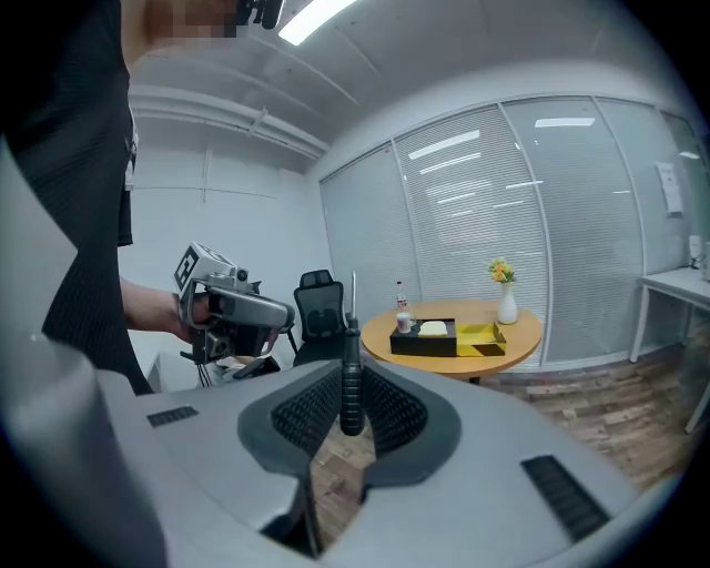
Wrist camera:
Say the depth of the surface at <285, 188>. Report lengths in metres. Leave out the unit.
1.934

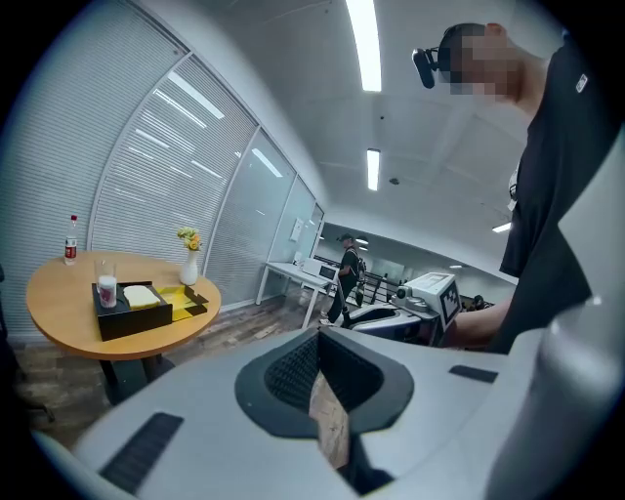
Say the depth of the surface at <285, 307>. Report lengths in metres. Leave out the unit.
2.626

